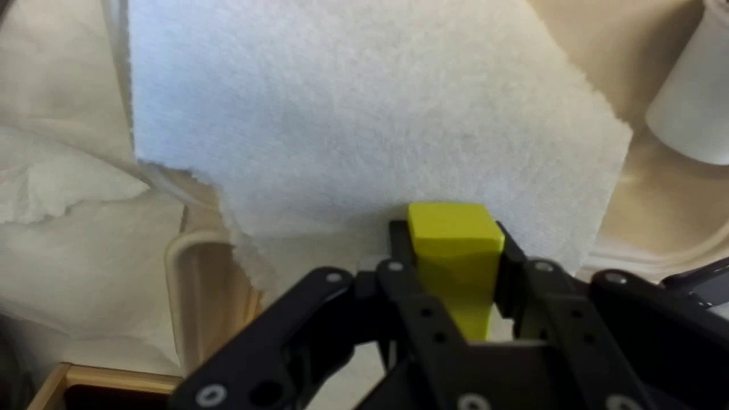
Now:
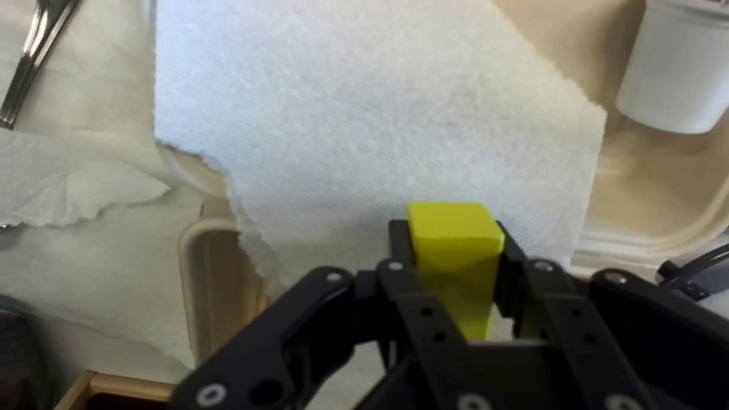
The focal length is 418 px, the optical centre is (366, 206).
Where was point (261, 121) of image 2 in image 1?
[257, 129]
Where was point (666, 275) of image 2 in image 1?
[668, 284]
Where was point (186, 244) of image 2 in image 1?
[174, 254]
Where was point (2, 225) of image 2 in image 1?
out of view
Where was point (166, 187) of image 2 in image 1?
[145, 185]
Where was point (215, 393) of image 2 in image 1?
on the gripper
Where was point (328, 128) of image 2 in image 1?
[333, 138]
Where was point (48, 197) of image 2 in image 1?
[6, 191]
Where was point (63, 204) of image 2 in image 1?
[24, 200]
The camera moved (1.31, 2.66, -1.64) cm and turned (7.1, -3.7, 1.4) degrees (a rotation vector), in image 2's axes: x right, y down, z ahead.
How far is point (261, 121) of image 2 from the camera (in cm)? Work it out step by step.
Same point in image 1: (257, 129)
Lens distortion: small
Without the rotation = (257, 129) rotated by (-7.1, 3.7, -1.4) degrees = (286, 185)
Parallax in y = 185 − 121 = 64 px
Pixels from centre = 185 − 206 = -21 px
Depth = (focal length × move down − pixels from centre × move ahead) / parallax = (418 × 2.66 − (-21) × (-1.64)) / 64 = (1111.88 − 34.44) / 64 = 1077.44 / 64 = 16.8 cm
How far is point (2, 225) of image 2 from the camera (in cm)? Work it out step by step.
Same point in image 1: out of view, so can't triangulate
Estimated depth ≈ 22.8 cm
